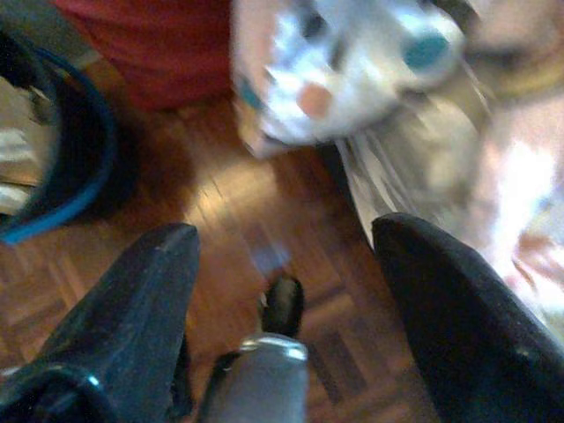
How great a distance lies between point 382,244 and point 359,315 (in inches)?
23.94

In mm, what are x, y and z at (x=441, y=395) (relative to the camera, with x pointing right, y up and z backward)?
(33, -38, -72)

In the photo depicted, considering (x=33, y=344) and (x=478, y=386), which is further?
(x=33, y=344)

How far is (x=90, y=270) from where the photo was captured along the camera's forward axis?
2.329 feet

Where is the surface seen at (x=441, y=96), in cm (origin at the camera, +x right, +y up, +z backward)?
(11.9, 8.3, -25.8)

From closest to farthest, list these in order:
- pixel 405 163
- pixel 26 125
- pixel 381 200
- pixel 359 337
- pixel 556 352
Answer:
1. pixel 556 352
2. pixel 405 163
3. pixel 381 200
4. pixel 26 125
5. pixel 359 337

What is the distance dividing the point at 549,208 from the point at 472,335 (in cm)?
22.8

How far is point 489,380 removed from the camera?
0.061m

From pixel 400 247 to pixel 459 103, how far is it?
0.662 feet

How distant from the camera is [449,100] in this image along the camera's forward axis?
0.832 feet

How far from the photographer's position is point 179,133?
0.702m

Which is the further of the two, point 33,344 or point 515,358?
point 33,344

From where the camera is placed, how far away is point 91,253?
2.330 feet

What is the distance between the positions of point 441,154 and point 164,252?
254 millimetres

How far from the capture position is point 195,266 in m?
0.100

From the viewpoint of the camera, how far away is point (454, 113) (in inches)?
9.91

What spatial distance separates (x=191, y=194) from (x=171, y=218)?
0.062 meters

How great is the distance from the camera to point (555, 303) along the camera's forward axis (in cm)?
26.5

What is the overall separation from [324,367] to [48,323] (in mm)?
549

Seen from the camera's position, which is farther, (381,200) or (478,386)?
(381,200)

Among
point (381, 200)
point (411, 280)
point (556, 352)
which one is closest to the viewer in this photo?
point (556, 352)

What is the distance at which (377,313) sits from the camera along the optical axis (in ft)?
2.178

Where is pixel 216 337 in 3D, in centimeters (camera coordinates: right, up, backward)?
(-12.2, -24.4, -67.5)
